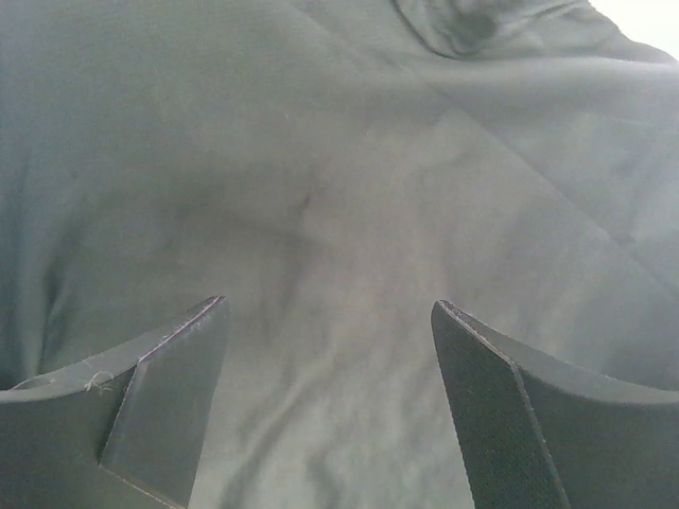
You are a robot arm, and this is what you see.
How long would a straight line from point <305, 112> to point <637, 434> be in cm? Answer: Roughly 15.7 centimetres.
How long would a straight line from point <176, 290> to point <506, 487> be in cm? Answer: Roughly 14.3 centimetres.
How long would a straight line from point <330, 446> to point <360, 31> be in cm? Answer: Roughly 21.7 centimetres.
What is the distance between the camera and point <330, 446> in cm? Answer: 24.3 centimetres, roughly.
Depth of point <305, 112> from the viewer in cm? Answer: The depth is 17.4 centimetres.
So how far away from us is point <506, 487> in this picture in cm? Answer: Its depth is about 8.5 centimetres.
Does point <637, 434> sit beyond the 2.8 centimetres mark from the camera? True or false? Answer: True.
